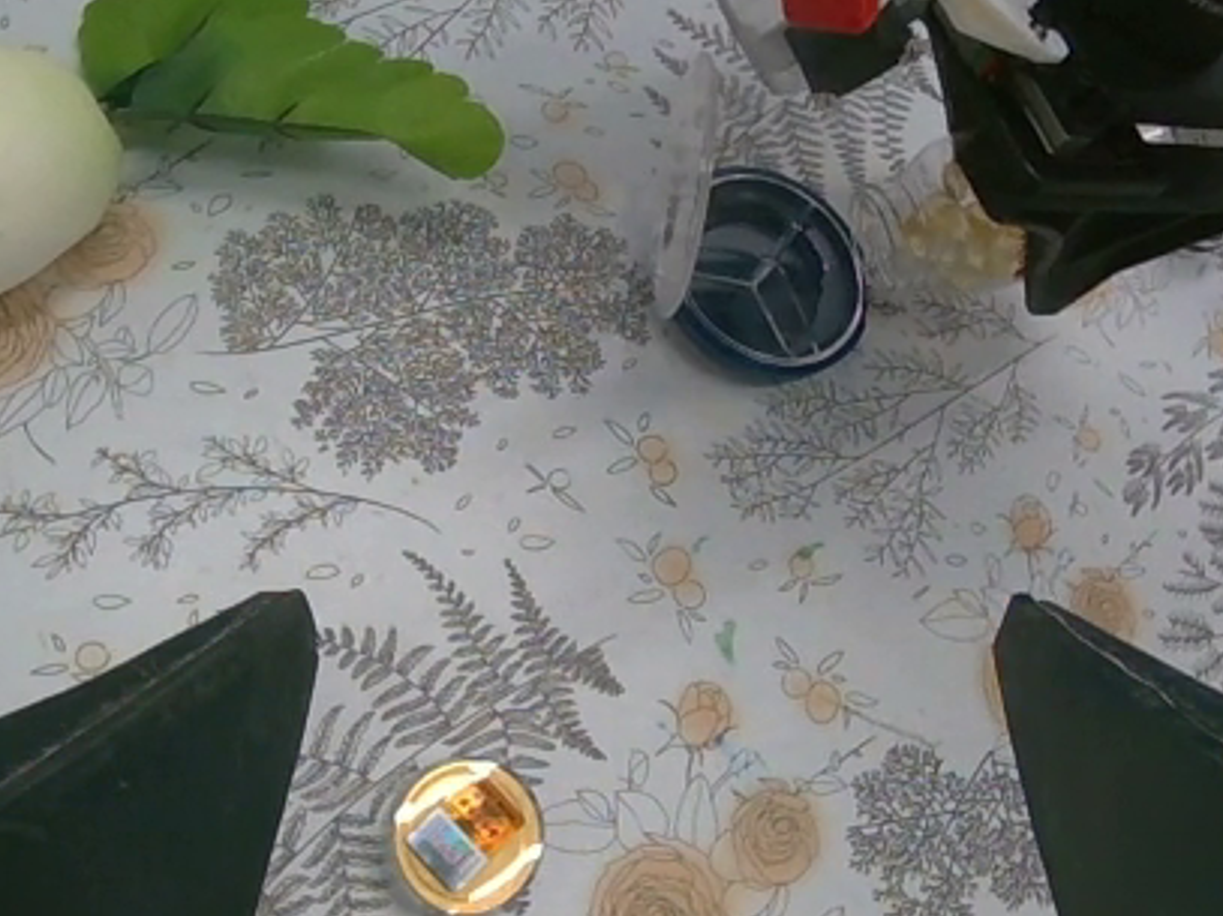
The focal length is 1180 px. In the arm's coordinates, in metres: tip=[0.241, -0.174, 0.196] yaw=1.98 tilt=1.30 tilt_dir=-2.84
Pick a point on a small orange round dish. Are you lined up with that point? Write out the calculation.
Small orange round dish: at (467, 824)
Spot straight below the gripper: (415, 797)
Offset right in the image ≈ 0.013 m
Offset up in the image ≈ -0.006 m
Image right, in the arm's axes = (cos(yaw), sin(yaw)) = (cos(1.98), sin(1.98)) = (-0.398, 0.917)
Image up, in the arm's axes = (-sin(yaw), cos(yaw)) = (-0.917, -0.398)
Move = offset right · image right + offset up · image up = 0.013 · (-0.398, 0.917) + (-0.006) · (-0.917, -0.398) = (0.000, 0.014) m
Target = tip + move = (0.241, -0.174) + (0.000, 0.014) = (0.241, -0.160) m
Length of the move = √(0.000² + 0.014²) = 0.014 m
Lined up (within 0.02 m)? 0.014 < 0.02, so yes
